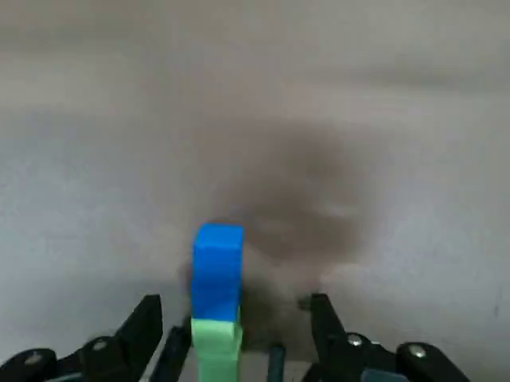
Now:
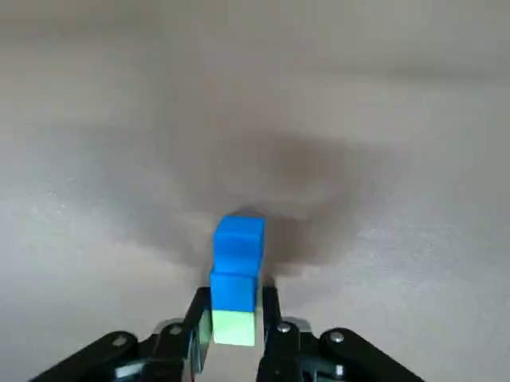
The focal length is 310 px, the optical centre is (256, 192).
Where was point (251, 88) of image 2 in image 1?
[208, 57]
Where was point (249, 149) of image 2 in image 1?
[209, 122]
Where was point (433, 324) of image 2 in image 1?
[405, 305]
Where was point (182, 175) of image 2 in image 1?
[141, 152]
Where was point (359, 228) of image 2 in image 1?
[326, 204]
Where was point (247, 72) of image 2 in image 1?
[203, 39]
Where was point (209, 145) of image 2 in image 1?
[167, 119]
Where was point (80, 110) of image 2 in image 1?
[31, 83]
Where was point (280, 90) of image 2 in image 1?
[238, 58]
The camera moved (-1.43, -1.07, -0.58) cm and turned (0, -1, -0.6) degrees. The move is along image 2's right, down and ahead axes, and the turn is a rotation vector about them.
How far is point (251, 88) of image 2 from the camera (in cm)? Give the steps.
In image 1: (208, 57)
Lens distortion: small
Corrected for the turn = (208, 57) rotated by (0, 1, 0.6) degrees = (215, 57)
Shift in x = 215 - 251 = -36 px
Pixels from centre = 215 - 256 = -41 px
Depth = (focal length × move right - pixels from centre × move ahead) / shift = (310 × (-1.43) - (-41) × (-0.58)) / (-36) = (-443.3 - 23.78) / (-36) = -467.08 / (-36) = 13.0 cm
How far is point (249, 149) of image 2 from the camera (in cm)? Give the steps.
In image 1: (209, 122)
Lens distortion: small
Corrected for the turn = (209, 122) rotated by (0, 1, 0.6) degrees = (215, 122)
Shift in x = 215 - 249 = -34 px
Pixels from centre = 215 - 256 = -41 px
Depth = (focal length × move right - pixels from centre × move ahead) / shift = (310 × (-1.43) - (-41) × (-0.58)) / (-34) = (-443.3 - 23.78) / (-34) = -467.08 / (-34) = 13.7 cm
